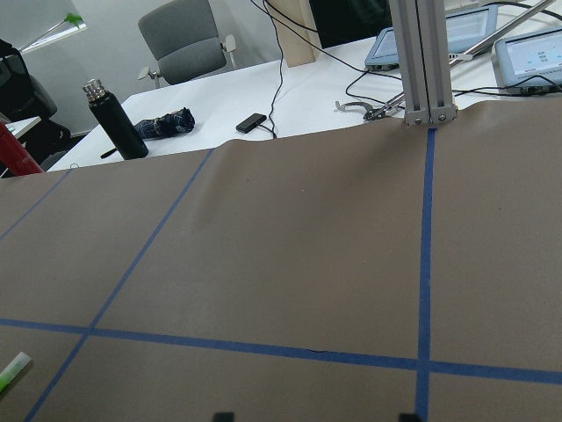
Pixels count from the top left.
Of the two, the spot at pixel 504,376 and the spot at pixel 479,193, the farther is the spot at pixel 479,193.
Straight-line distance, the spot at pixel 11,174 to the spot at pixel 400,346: 120.6 cm.
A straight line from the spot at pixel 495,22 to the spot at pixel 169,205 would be 86.8 cm long.
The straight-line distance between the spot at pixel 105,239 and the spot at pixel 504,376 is 58.7 cm.
